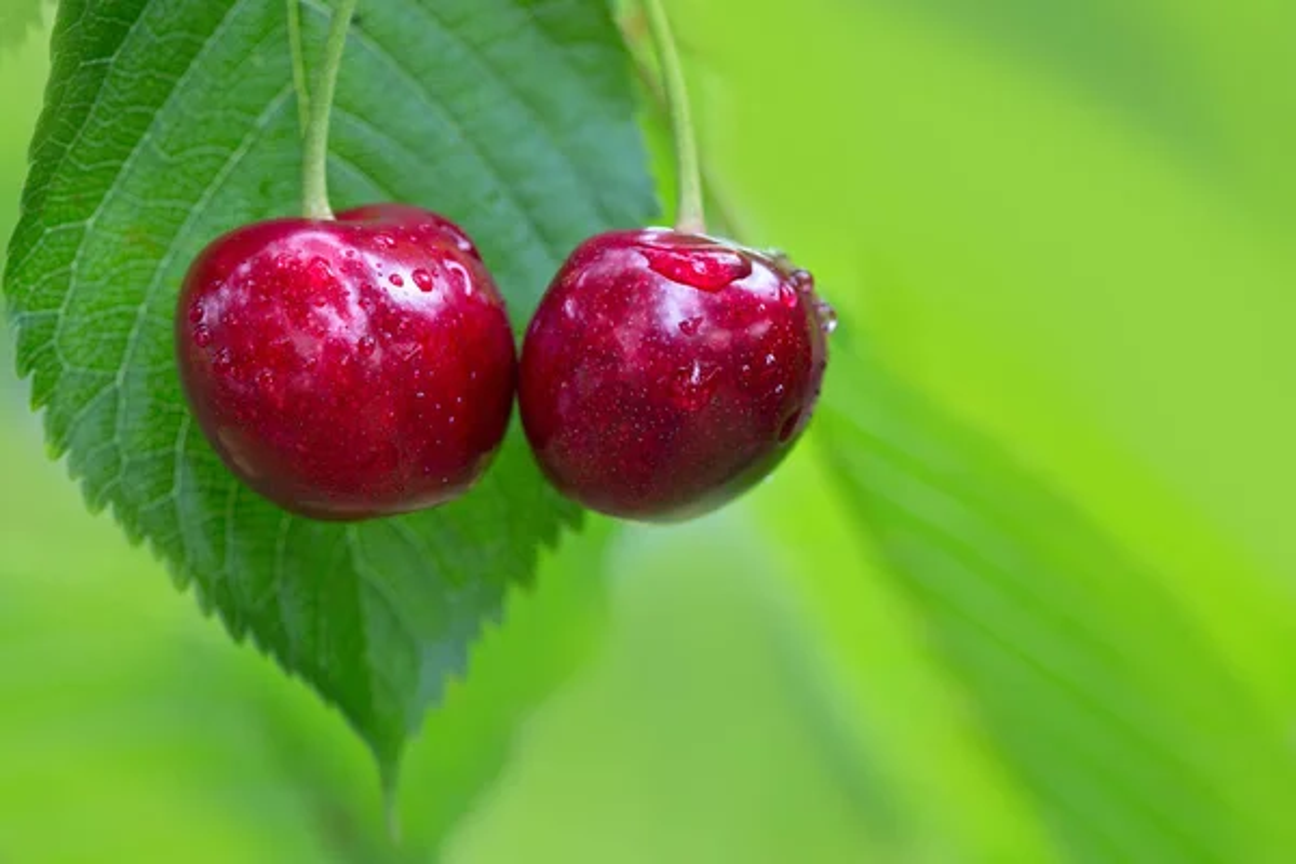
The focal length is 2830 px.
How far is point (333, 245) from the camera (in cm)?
20.3
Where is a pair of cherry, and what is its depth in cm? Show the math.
Pixel: (441, 368)
Edge pixels: (182, 355), (817, 374)
Apparent size = sqrt((817 - 182)^2 + (374 - 355)^2) = 635 px
True size: about 4.6 cm
Distance = focal length * true size / apparent size = 2830 * 4.6 / 635 = 20.5 cm
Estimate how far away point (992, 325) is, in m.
0.246
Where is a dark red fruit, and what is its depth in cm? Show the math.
Pixel: (348, 361)
Edge pixels: (180, 309), (508, 409)
Apparent size = sqrt((508 - 180)^2 + (409 - 309)^2) = 343 px
True size: about 2.5 cm
Distance = focal length * true size / apparent size = 2830 * 2.5 / 343 = 20.6 cm
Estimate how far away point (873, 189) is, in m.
0.252
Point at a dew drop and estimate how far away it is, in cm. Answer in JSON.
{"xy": [698, 266], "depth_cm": 20.5}
